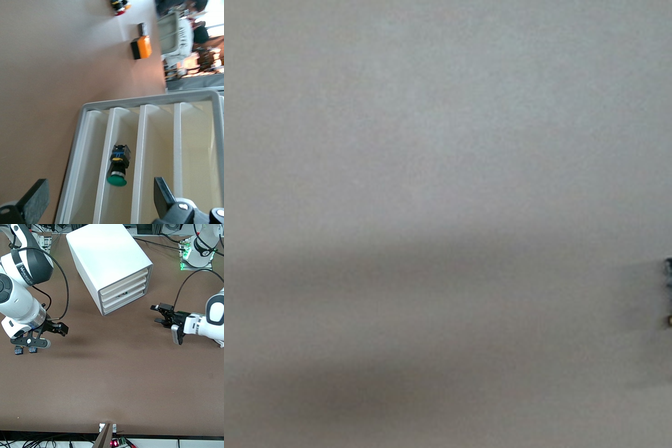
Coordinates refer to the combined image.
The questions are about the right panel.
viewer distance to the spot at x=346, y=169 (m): 0.423
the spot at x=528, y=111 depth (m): 0.426
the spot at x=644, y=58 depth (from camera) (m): 0.427
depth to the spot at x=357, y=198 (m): 0.425
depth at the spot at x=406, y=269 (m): 0.430
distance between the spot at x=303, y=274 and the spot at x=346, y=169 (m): 0.070
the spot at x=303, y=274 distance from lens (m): 0.427
